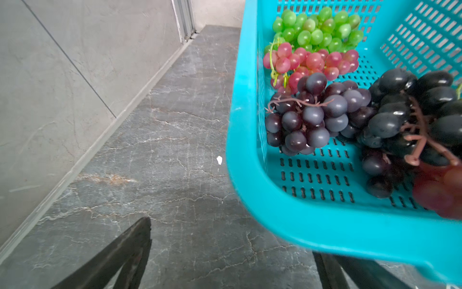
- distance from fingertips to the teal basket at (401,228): 2.9 in.
